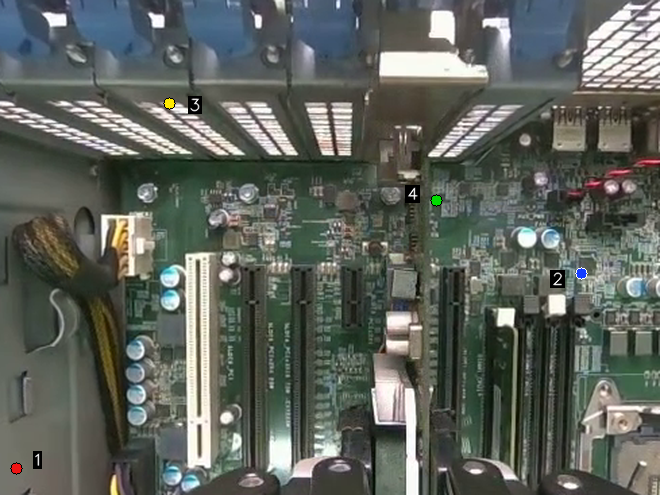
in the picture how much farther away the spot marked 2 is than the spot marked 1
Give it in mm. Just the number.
51
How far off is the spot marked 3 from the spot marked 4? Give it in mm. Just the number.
123
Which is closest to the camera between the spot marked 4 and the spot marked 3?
spot marked 3
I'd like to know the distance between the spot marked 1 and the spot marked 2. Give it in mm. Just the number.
216
